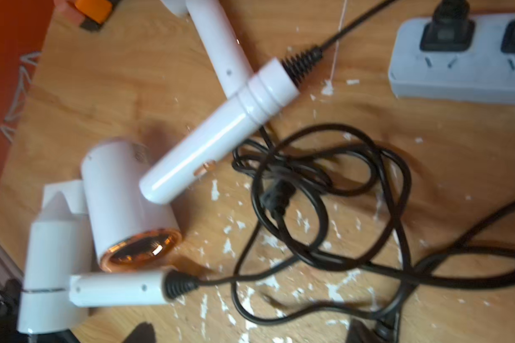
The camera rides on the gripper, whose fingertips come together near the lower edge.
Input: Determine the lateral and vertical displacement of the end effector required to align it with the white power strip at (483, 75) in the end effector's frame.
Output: Right: 14.1 centimetres, up: 6.3 centimetres
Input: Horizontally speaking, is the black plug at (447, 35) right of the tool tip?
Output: Yes
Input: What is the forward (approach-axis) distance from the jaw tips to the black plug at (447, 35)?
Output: 13.0 centimetres
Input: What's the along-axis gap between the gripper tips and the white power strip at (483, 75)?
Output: 11.8 centimetres
